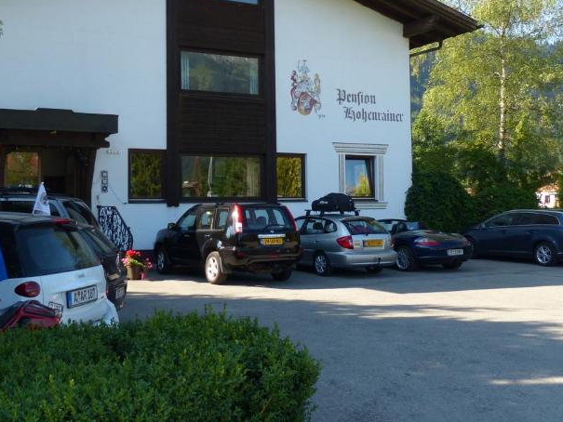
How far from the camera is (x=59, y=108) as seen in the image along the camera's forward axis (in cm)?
1838

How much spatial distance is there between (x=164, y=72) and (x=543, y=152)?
1930 centimetres

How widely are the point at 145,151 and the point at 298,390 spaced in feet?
52.8

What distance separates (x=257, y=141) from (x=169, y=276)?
5615mm

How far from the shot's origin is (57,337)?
15.1ft

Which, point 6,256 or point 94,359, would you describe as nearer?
point 94,359

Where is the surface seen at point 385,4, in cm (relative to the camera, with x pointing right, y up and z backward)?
(320, 636, -2342)

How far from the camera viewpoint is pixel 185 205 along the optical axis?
20163 mm

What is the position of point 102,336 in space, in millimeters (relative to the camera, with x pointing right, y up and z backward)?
(-1090, -768, -4677)

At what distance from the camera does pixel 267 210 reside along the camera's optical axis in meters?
15.8

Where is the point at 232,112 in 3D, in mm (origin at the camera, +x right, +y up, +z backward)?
(-1363, 2709, -21026)

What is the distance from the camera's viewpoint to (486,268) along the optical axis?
64.9 feet

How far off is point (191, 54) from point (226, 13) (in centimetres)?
155

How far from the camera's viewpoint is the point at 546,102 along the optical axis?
111ft

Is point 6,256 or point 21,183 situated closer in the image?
point 6,256

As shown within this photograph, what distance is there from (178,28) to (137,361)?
56.8 feet

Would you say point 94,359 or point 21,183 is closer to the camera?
point 94,359

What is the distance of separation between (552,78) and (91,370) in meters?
32.7

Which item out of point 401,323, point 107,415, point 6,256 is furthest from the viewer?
point 401,323

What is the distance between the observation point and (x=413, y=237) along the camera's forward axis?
19.0 m

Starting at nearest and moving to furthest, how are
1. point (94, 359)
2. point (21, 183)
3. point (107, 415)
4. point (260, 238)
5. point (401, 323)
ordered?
point (107, 415), point (94, 359), point (401, 323), point (260, 238), point (21, 183)

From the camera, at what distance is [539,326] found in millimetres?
10475

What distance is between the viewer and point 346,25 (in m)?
23.2
